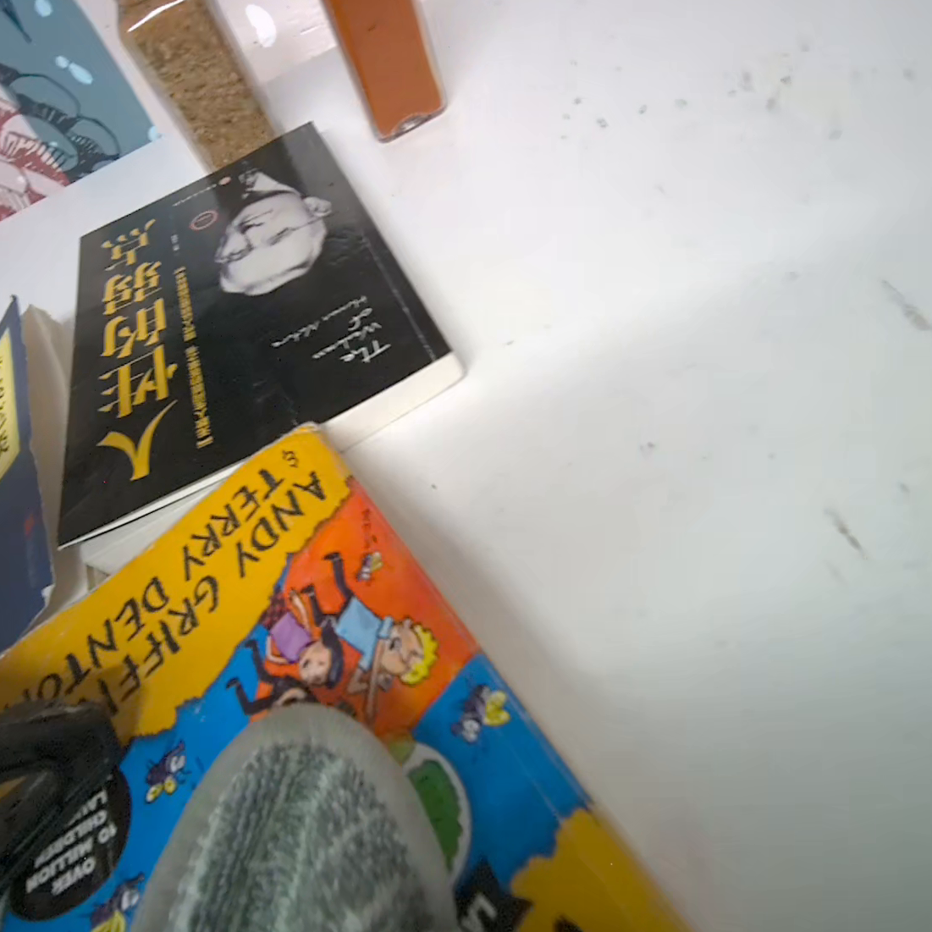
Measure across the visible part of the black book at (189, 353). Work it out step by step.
Real size ≈ 14.4 cm
Endpoints: (69, 414), (390, 253)
Size in the image = √((390 − 69)² + (414 − 253)²) = 359 px
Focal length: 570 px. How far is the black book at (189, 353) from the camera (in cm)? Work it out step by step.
Depth = focal length × real size / size in the image = 570 × 14.4 / 359 = 22.9 cm
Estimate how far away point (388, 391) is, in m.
0.183
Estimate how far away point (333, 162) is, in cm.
28.1
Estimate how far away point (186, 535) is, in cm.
17.3
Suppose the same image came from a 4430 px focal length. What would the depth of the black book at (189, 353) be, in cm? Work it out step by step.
Depth = focal length × real size / size in the image = 4430 × 14.4 / 359 = 177.7 cm
